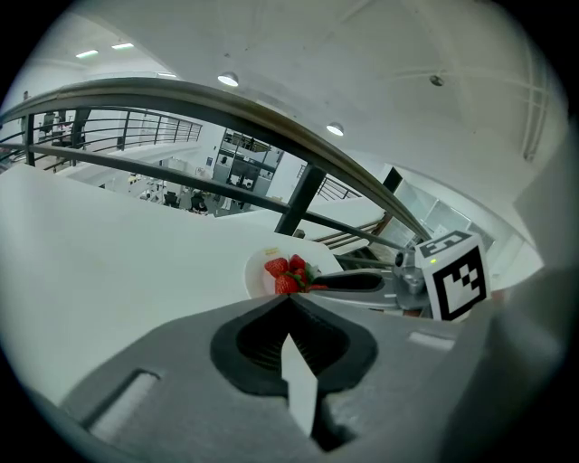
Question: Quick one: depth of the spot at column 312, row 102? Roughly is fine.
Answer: 3.65 m

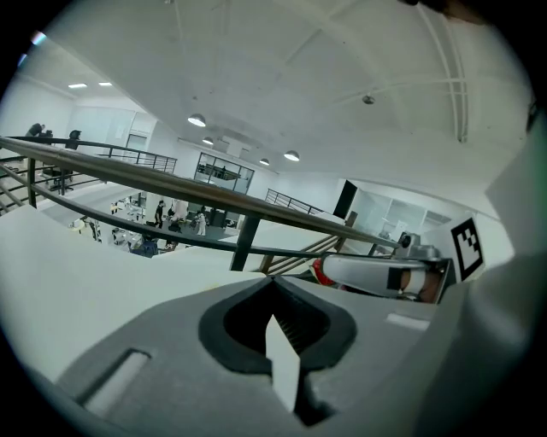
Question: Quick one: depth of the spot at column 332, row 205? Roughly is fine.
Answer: 4.41 m

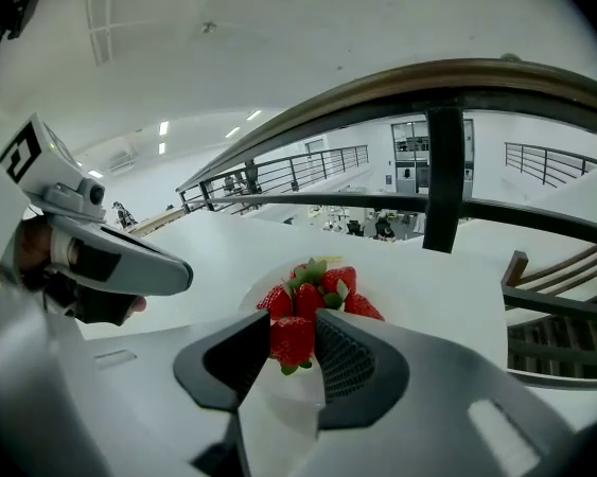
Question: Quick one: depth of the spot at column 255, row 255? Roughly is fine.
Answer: 0.29 m

